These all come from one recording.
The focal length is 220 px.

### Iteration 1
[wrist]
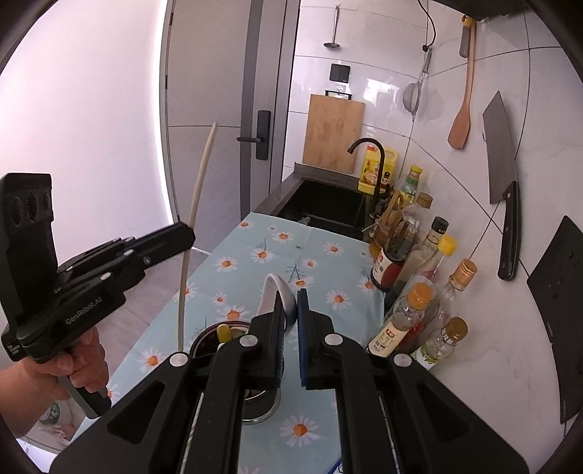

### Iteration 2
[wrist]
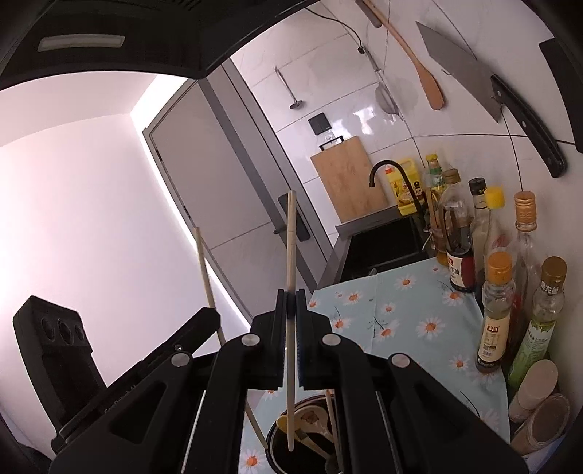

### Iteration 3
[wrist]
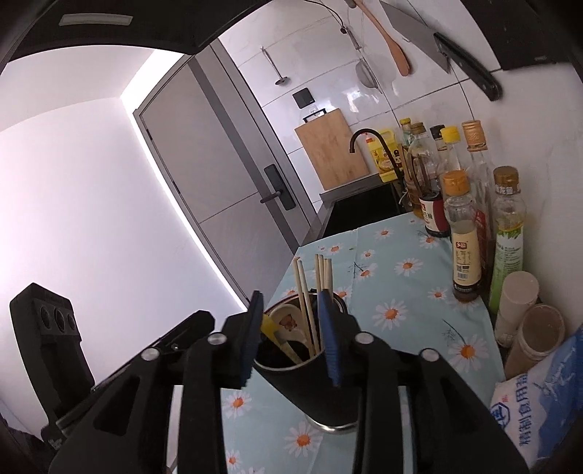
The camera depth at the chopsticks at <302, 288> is 23.5 centimeters.
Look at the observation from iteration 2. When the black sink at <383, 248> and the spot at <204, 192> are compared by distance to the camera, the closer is the black sink at <383, 248>.
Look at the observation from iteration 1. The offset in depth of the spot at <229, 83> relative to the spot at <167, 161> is -40.5 centimeters.
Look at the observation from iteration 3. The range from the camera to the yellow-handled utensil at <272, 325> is 22.8 centimeters.
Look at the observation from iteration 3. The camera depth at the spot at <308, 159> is 111.4 centimeters.
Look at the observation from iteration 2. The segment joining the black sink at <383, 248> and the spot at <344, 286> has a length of 31.6 centimeters.
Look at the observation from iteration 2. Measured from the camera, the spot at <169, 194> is 148.9 centimeters away.
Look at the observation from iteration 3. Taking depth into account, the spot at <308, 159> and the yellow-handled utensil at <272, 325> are 103.4 centimeters apart.
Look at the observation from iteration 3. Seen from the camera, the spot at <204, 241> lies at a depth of 164.3 centimeters.
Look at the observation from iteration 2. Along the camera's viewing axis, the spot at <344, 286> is 67.8 centimeters out.
